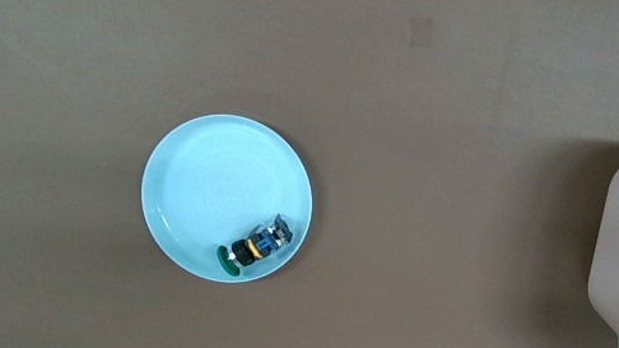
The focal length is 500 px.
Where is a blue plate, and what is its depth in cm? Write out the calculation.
Location: (222, 172)
Endpoints: (142, 198), (311, 198)
Apparent span = 311 - 142 = 169 px
True span ~ 18.4 cm
Distance from the camera = focal length * true span / apparent span = 500 * 18.4 / 169 = 54.4 cm
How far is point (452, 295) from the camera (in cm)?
57.8
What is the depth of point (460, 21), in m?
0.505
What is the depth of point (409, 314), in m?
0.584
